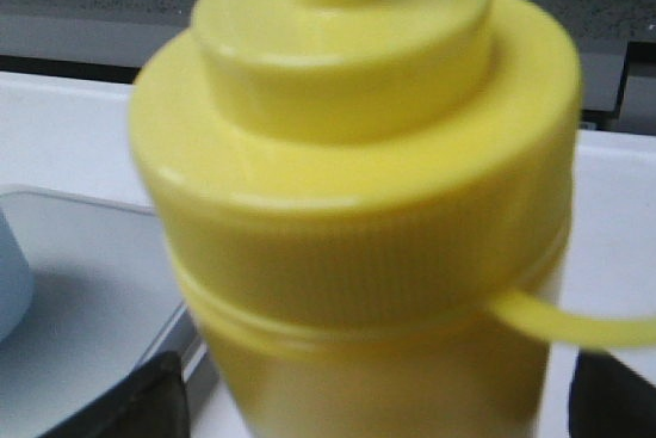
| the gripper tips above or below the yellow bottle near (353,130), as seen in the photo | Below. |
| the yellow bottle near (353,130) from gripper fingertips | 6.7 centimeters. |
